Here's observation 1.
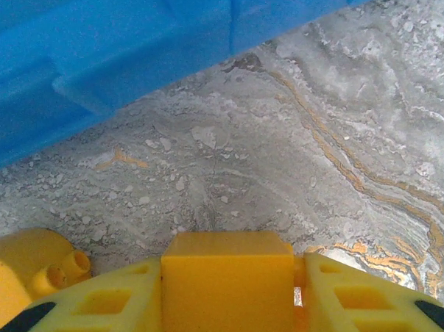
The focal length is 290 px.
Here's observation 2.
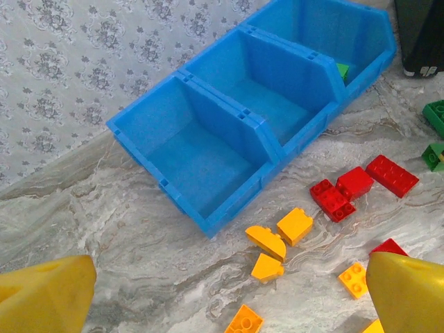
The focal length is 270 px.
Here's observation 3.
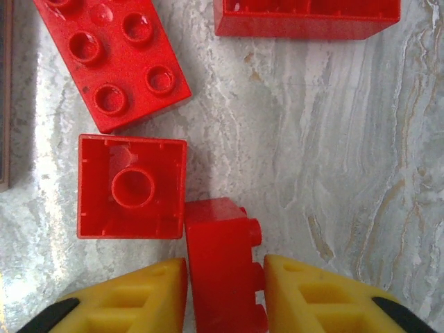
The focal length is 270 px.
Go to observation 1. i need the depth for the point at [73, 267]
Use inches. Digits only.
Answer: 4.0
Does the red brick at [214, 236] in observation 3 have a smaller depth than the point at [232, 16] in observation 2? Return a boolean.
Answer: True
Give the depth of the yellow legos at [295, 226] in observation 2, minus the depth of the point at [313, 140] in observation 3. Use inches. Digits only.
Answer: 10.0
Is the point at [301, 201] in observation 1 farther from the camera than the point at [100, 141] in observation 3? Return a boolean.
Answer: True
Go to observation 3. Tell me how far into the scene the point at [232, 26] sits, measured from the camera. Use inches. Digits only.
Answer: 3.7
